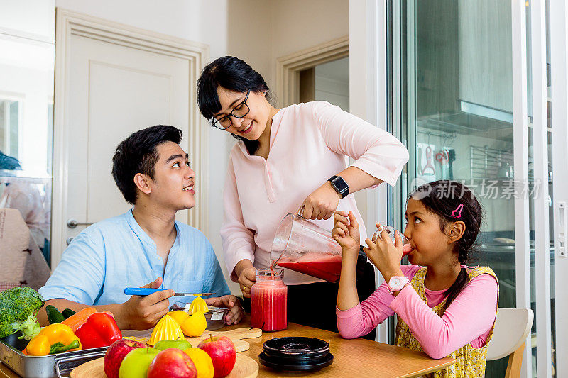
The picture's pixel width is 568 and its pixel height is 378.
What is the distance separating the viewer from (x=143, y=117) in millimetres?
3420

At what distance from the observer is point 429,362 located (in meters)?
1.15

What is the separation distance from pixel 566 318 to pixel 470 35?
4.30 feet

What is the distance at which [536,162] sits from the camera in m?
2.17

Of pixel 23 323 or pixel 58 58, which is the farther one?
pixel 58 58

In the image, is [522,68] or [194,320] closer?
[194,320]

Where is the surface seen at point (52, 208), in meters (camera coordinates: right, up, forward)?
(-1.32, -0.11, 2.95)

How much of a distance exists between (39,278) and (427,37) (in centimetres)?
239

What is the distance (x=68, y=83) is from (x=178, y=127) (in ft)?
2.60

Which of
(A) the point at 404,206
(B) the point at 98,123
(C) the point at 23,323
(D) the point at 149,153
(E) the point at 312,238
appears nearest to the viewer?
(C) the point at 23,323

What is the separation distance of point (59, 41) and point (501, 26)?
93.8 inches

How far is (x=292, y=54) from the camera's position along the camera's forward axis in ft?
12.5

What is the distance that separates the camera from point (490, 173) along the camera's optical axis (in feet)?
7.50

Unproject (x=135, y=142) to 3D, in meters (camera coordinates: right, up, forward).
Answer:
(-0.55, 0.17, 1.89)

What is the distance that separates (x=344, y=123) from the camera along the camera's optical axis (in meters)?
1.59

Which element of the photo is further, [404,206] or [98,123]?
[98,123]

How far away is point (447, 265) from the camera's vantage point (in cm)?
148

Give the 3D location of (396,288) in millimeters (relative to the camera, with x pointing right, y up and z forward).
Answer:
(283, -250, 1294)

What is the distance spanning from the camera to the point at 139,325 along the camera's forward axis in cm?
134

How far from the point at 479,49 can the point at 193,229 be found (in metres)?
1.53

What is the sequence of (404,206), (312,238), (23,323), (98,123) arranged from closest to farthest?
1. (23,323)
2. (312,238)
3. (404,206)
4. (98,123)

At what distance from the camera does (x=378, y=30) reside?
2736 millimetres

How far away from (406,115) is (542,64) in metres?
0.68
